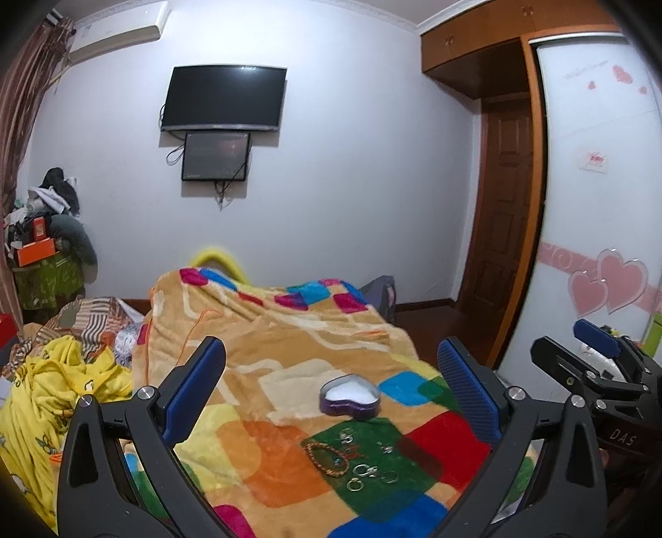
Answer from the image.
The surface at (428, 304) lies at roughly 2.2 metres from the camera.
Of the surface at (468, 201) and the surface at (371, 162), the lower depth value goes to the surface at (371, 162).
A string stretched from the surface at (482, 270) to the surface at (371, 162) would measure 1.3 metres.
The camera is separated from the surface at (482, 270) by 1.9 metres.
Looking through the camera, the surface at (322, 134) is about 1.5 metres away.
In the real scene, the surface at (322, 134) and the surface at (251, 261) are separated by 0.9 metres, point to point.
